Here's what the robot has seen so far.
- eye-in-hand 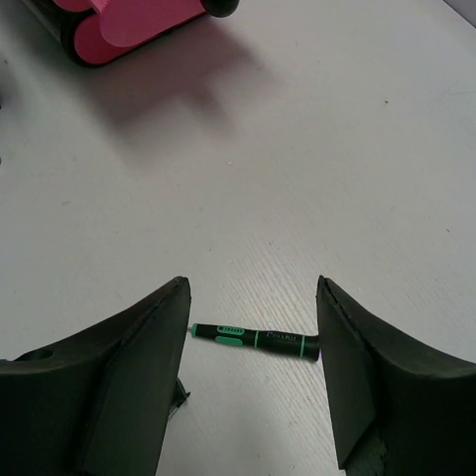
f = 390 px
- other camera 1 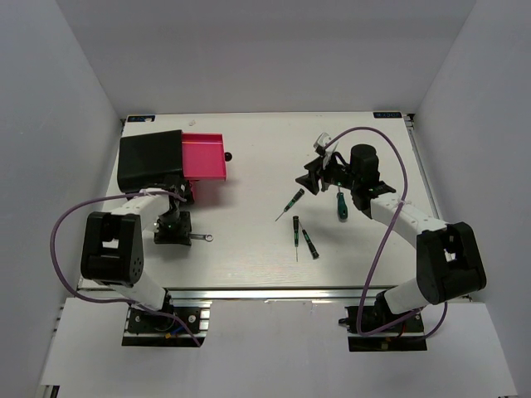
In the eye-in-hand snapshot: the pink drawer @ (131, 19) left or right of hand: left
